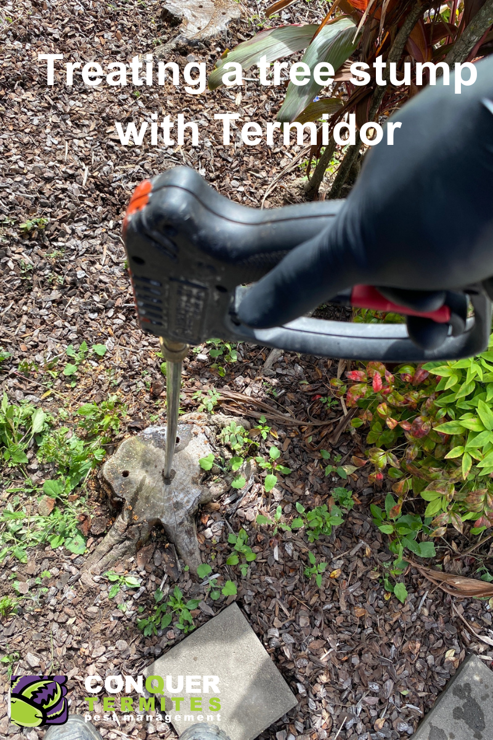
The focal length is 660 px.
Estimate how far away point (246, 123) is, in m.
2.293
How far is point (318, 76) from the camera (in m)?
1.653
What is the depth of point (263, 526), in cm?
178.4
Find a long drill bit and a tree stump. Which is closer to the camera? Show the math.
Long drill bit: pixel (172, 396), depth ~ 134.5 cm
Tree stump: pixel (159, 493), depth ~ 170.2 cm
Compare the depths: 134.5 < 170.2
Closer: long drill bit
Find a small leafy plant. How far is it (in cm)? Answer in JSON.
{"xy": [167, 616], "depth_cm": 167.4}
